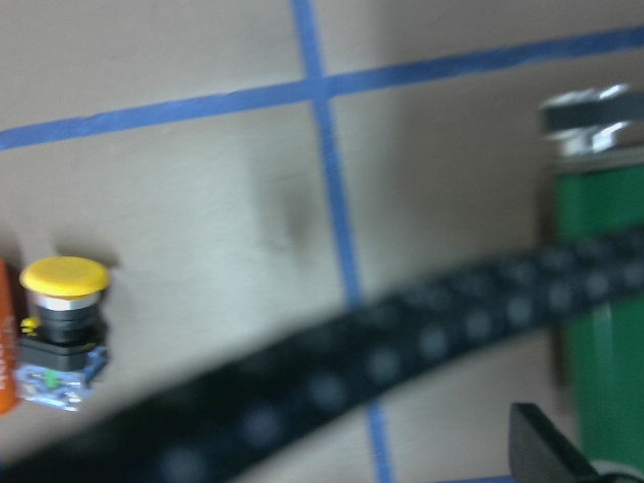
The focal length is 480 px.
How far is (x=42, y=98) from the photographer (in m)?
0.24

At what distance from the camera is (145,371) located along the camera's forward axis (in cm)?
27.8

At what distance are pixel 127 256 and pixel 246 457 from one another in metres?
0.16

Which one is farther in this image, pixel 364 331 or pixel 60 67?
pixel 60 67

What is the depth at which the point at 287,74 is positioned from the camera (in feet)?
0.76

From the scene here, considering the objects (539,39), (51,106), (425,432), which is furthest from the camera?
(425,432)

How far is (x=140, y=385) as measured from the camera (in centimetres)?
28.1

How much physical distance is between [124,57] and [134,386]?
18.3cm

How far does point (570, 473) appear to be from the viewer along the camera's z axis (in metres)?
0.11

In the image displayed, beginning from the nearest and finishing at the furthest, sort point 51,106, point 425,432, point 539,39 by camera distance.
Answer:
1. point 539,39
2. point 51,106
3. point 425,432

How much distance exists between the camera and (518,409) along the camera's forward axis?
0.14 metres

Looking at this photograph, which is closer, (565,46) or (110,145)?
(565,46)

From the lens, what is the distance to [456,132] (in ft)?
0.77

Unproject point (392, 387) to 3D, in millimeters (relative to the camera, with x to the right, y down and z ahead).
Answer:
(23, 48, 158)

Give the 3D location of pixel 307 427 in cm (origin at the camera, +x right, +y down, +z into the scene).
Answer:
(-0.4, 5.6, 14.3)

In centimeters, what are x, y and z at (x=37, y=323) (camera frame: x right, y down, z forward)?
(-15.0, 4.4, 25.1)

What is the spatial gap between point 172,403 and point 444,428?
189mm

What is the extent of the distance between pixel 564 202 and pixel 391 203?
84 millimetres

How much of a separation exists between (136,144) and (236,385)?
0.513 ft

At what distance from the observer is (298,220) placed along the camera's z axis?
250 millimetres

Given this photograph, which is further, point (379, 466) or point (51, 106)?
point (379, 466)

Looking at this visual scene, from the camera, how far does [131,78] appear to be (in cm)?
23.8
